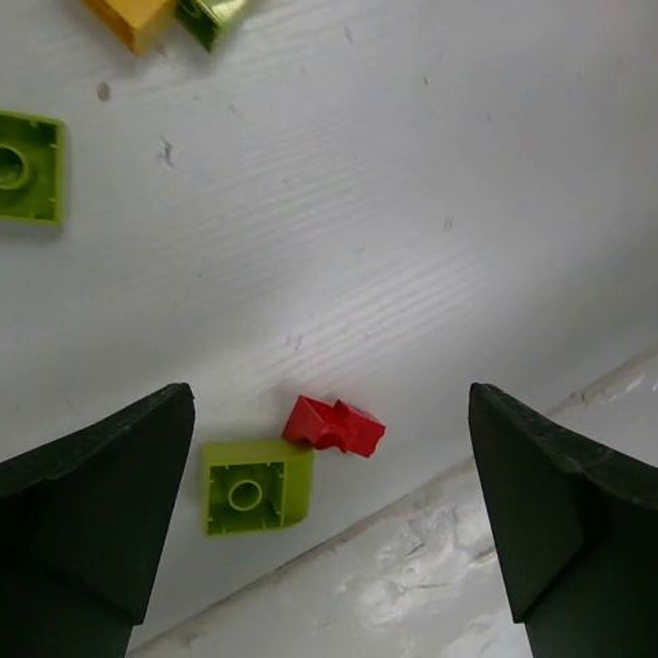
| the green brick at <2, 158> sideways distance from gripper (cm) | 10 left |
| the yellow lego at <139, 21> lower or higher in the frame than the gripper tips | higher |
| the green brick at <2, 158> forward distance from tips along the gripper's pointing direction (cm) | 6 |
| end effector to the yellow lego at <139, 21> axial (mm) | 87 |
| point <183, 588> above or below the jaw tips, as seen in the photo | below |
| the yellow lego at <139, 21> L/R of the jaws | left |
